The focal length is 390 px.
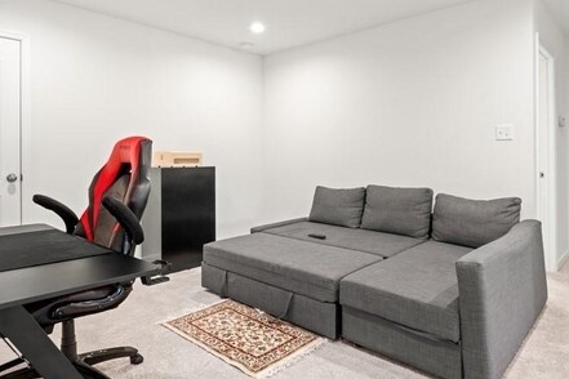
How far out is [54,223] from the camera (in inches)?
138

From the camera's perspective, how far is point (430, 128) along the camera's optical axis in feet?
12.2

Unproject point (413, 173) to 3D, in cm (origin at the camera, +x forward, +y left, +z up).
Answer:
(386, -127, 16)

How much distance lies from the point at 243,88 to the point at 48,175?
2.55 metres

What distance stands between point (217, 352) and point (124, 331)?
0.70 metres

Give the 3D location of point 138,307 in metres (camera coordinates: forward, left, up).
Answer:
(2.96, 1.10, -0.88)

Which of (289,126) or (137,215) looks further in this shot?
(289,126)

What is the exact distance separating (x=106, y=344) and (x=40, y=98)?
88.8 inches

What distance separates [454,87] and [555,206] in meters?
1.59

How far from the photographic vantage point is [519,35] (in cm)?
315

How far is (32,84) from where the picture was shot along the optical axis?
331 cm

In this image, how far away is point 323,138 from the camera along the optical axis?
4620 mm

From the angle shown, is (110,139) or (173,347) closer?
(173,347)

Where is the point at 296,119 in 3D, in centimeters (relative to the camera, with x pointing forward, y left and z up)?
(489, -14, 89)

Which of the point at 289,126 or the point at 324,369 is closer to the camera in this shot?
the point at 324,369

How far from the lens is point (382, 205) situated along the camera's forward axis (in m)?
3.61

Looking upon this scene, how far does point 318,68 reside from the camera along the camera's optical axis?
182 inches

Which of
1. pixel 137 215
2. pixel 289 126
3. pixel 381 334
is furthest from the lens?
pixel 289 126

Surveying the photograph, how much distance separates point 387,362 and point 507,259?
0.85 m

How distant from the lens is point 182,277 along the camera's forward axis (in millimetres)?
3710

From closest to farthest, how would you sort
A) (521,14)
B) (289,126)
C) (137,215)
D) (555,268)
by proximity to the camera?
(137,215) < (521,14) < (555,268) < (289,126)

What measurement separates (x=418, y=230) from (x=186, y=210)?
2.23 metres

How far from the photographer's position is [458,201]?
317cm
